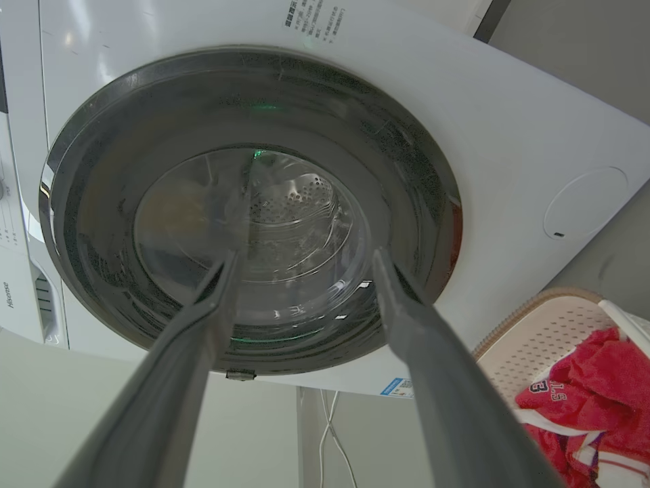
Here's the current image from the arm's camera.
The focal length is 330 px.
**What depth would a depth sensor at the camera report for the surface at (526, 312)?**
Approximately 446 mm

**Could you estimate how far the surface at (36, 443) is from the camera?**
Approximately 861 mm

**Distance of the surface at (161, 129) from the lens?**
Approximately 300 mm

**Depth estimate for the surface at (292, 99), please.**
Approximately 294 mm

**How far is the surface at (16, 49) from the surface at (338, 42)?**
Approximately 298 mm

